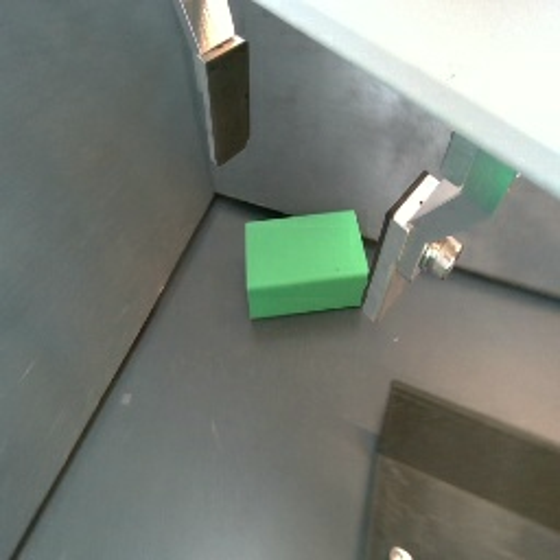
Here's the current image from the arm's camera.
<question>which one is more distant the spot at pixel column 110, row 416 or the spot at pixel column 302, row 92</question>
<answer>The spot at pixel column 302, row 92</answer>
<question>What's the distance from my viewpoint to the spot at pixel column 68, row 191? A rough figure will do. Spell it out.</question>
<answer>Twenty-seven centimetres</answer>
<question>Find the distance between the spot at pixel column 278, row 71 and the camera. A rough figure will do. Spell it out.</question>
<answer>Thirty-four centimetres</answer>
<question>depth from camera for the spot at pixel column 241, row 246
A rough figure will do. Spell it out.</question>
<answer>Thirty-five centimetres</answer>
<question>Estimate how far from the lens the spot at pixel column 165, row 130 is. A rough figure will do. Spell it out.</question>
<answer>Thirty-four centimetres</answer>
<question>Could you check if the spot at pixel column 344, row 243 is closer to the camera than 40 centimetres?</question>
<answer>Yes</answer>
